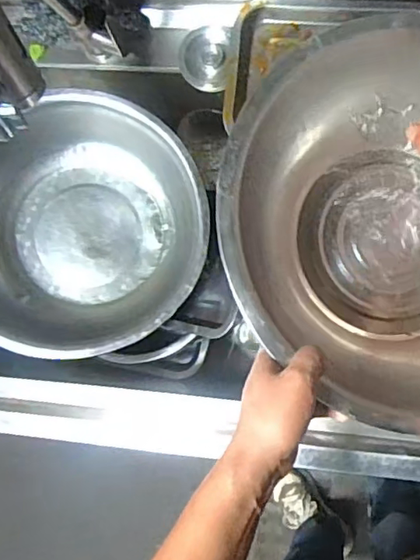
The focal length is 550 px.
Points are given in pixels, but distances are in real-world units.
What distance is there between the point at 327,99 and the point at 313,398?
31.7cm

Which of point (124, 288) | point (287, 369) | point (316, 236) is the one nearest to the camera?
point (287, 369)

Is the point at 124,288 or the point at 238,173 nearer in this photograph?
the point at 238,173

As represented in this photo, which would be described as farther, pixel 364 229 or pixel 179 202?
pixel 179 202

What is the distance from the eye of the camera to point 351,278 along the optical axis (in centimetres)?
58.7

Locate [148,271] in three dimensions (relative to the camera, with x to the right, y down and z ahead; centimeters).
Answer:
(-8.5, -1.3, 81.9)

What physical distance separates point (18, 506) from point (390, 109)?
1.893 meters

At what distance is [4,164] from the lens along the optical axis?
808mm

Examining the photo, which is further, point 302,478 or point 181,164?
point 302,478

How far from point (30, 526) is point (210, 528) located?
1.866 metres

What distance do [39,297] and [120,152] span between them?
235 millimetres

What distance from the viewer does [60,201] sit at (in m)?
0.844

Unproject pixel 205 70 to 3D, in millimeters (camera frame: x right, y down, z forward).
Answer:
(-3, -265, 700)

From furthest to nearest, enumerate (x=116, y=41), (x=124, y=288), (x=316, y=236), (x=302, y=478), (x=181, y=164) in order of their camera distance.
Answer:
(x=302, y=478)
(x=124, y=288)
(x=181, y=164)
(x=116, y=41)
(x=316, y=236)

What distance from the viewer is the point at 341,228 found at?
23.07 inches

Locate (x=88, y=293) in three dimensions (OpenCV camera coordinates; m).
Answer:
(-0.169, 0.019, 0.816)

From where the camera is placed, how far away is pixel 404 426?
0.456 m

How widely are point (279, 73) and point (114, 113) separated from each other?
1.089 ft

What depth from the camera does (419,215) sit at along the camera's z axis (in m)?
0.586

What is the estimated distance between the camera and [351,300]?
58.6cm

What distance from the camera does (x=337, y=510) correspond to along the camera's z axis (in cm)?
137.3

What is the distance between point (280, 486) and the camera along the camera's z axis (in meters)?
1.385

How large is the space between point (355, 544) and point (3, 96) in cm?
127.4
